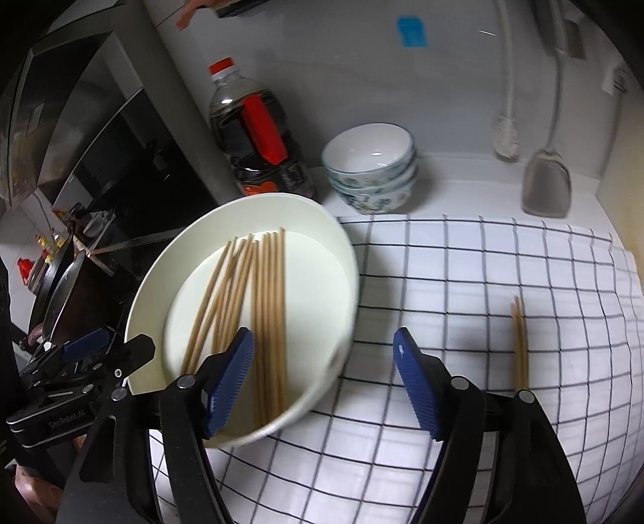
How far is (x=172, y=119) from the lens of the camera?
271 mm

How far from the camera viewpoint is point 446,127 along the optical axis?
281 mm

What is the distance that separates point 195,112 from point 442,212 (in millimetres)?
425

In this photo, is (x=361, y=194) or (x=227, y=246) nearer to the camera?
(x=361, y=194)

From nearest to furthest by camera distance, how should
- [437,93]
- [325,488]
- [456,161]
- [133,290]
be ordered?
1. [325,488]
2. [437,93]
3. [456,161]
4. [133,290]

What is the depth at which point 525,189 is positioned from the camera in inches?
9.42

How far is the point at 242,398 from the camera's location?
0.697ft

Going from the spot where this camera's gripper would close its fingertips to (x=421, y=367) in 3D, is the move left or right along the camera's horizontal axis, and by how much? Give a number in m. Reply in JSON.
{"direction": "right", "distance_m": 0.035}

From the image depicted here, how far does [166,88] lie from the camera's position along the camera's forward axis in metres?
0.24

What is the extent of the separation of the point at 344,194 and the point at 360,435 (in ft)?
0.88

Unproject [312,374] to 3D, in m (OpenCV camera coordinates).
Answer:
(-0.010, 0.090, 0.212)

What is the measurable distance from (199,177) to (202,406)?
382 mm

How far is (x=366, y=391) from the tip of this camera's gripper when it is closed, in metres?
0.12

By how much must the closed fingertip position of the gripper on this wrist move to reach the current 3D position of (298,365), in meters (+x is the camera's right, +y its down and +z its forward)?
(-0.024, 0.048, 0.091)

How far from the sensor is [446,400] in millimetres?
67

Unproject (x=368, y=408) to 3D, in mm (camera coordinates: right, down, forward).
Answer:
(42, 122, 202)

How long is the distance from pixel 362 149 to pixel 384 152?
0.104ft

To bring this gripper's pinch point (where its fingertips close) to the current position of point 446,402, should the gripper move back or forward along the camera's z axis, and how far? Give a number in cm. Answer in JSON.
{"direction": "back", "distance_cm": 6.3}

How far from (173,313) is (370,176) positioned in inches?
12.36

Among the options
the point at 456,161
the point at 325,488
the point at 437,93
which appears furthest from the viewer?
the point at 456,161

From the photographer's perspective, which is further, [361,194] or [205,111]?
[205,111]

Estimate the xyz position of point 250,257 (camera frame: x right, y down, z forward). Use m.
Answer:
(-0.095, -0.022, 0.316)

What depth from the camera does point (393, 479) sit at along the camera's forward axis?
156mm

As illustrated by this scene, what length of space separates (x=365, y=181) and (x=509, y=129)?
24.1 centimetres

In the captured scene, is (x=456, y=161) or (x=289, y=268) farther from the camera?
(x=456, y=161)

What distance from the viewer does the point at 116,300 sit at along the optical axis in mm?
334

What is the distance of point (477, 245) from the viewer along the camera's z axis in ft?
0.81
